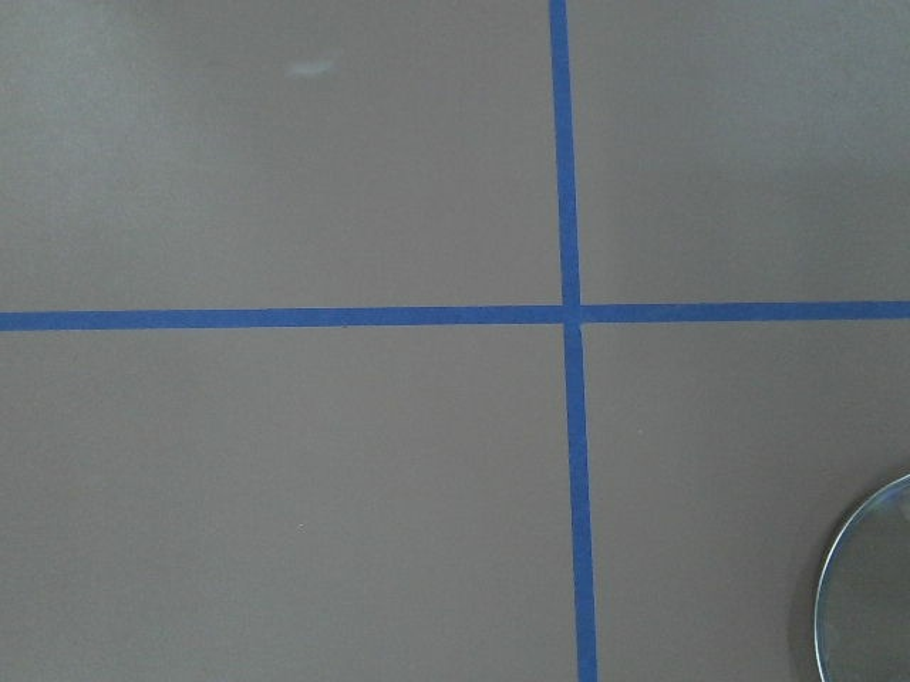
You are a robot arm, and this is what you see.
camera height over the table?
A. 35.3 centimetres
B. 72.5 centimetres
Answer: A
